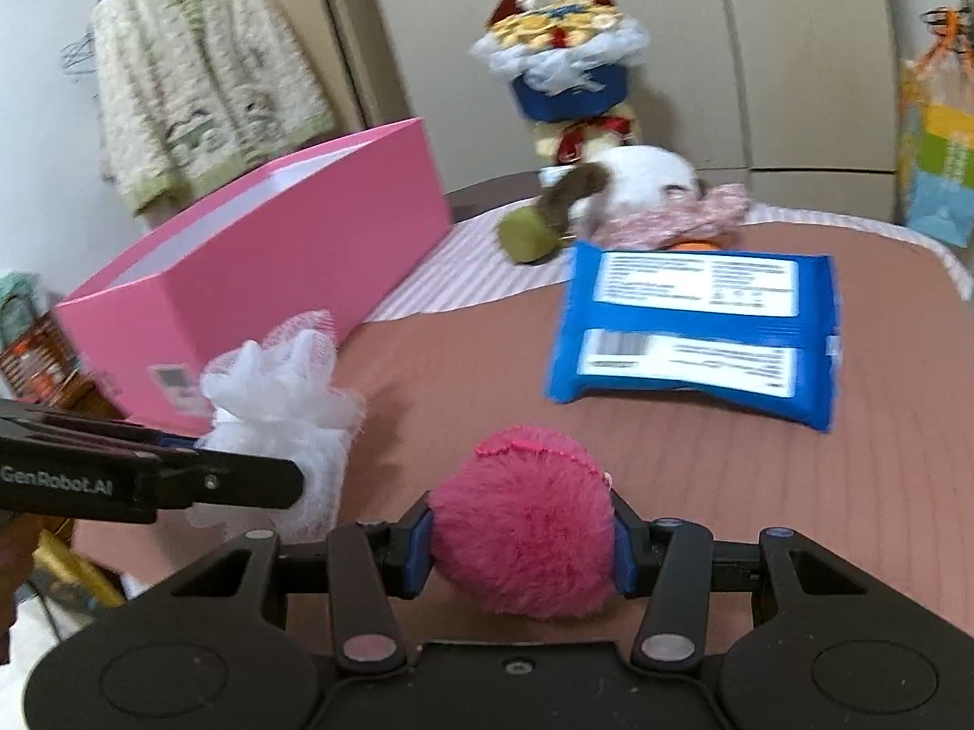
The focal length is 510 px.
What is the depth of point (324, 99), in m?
1.090
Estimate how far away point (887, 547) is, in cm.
13.2
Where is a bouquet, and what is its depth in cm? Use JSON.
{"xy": [558, 59], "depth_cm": 62.7}
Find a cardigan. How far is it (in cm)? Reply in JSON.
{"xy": [199, 80], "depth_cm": 78.8}
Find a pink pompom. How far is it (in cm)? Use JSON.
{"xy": [521, 520], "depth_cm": 11.5}
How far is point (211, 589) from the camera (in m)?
0.070
